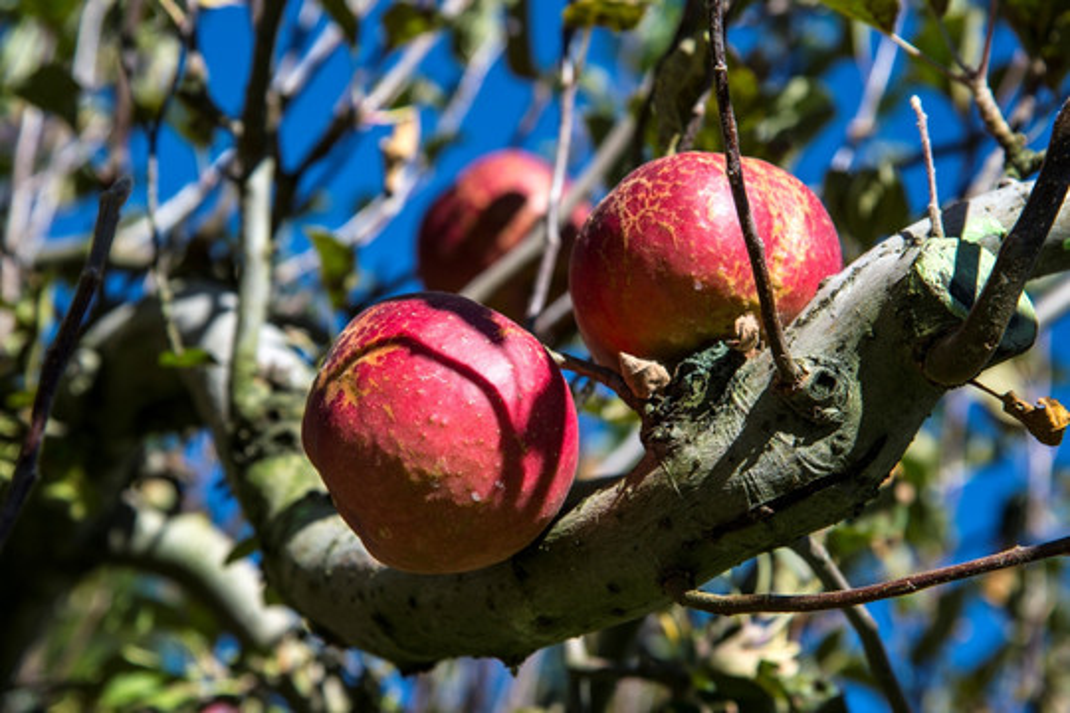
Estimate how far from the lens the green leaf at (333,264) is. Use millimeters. Looks like 717 millimeters.
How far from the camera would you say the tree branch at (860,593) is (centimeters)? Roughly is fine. I'd say 40 centimeters.
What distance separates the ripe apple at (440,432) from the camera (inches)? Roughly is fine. The ripe apple at (440,432) sits about 18 inches away.
